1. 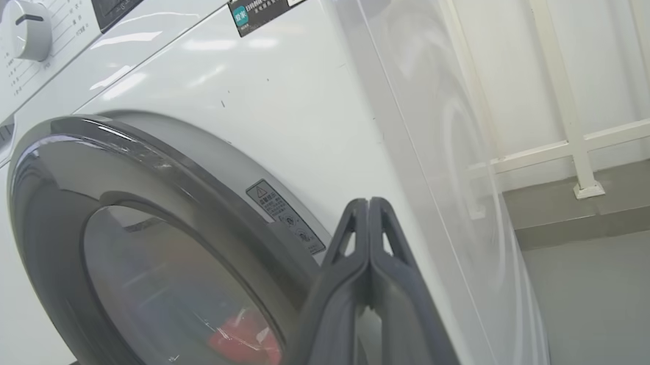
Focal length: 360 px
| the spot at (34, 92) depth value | 38.2 centimetres |
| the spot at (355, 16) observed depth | 23.3 centimetres |
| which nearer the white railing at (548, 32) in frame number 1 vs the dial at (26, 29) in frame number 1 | the dial |
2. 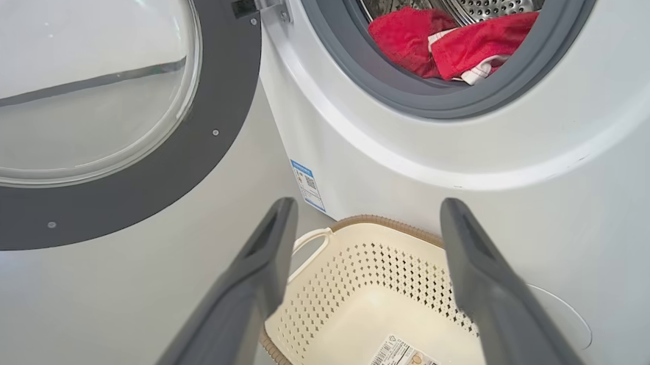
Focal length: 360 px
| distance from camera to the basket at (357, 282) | 56.0 centimetres |
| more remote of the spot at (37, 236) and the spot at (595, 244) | the spot at (37, 236) |
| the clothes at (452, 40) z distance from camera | 37.2 centimetres |
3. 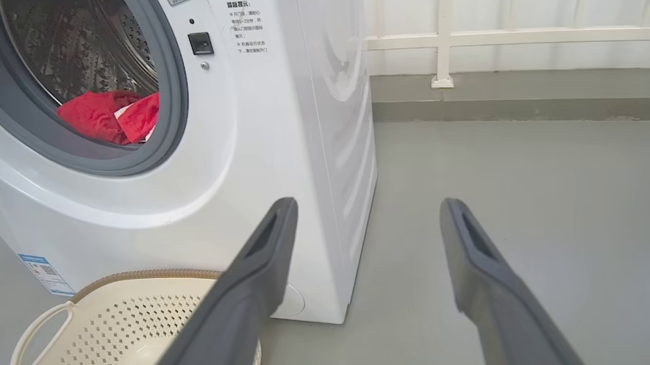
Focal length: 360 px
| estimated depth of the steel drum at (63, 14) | 60.9 centimetres |
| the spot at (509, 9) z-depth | 95.1 centimetres |
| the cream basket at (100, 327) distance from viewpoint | 57.4 centimetres |
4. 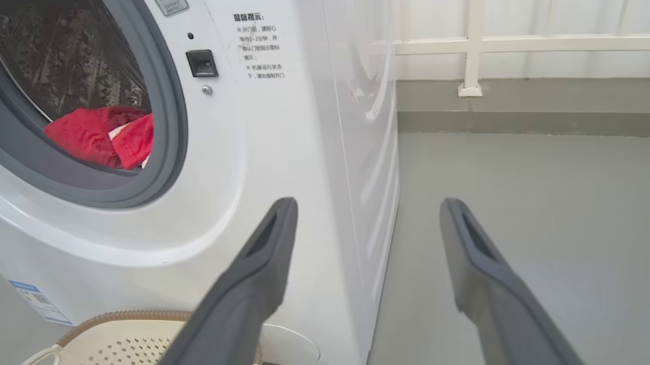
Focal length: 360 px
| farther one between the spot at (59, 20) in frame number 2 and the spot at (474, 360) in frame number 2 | the spot at (474, 360) in frame number 2 |
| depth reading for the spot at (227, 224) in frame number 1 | 25.4 centimetres |
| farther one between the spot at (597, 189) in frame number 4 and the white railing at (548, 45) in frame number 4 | the white railing at (548, 45) in frame number 4 |
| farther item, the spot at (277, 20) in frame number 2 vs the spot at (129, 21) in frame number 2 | the spot at (277, 20) in frame number 2 |
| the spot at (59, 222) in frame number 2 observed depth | 41.6 centimetres |
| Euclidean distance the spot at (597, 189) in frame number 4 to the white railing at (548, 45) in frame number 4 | 41.0 centimetres |
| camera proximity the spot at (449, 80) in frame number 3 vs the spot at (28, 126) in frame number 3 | the spot at (28, 126) in frame number 3 |
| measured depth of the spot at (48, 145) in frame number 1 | 31.8 centimetres |
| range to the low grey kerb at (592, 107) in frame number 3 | 94.0 centimetres |
